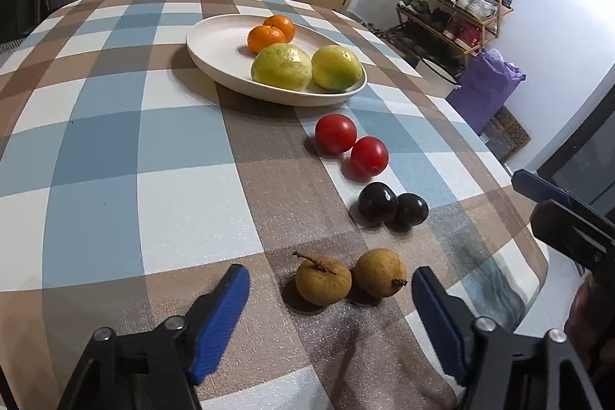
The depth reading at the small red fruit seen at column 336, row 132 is eight inches.
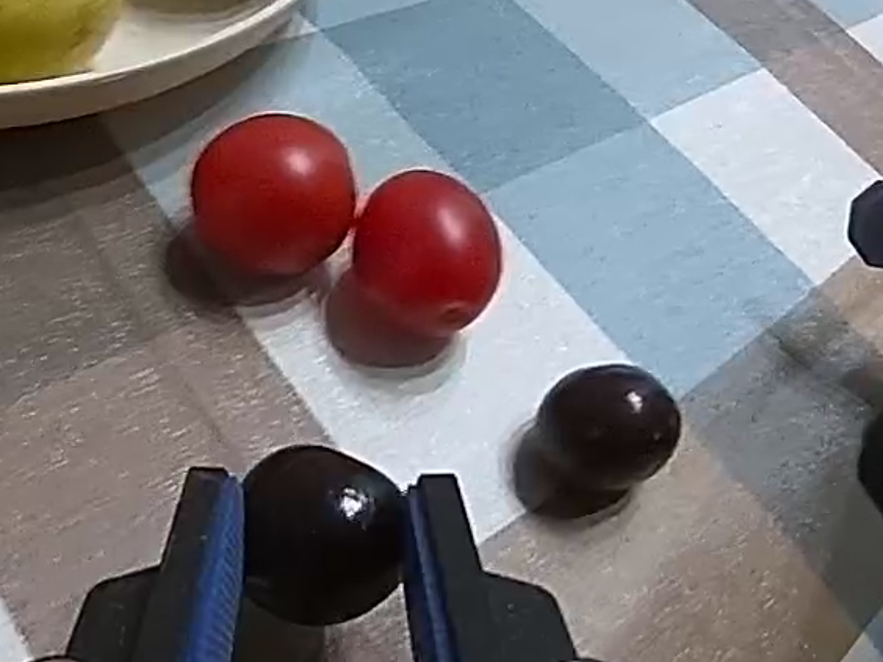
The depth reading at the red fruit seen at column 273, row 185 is seven inches.
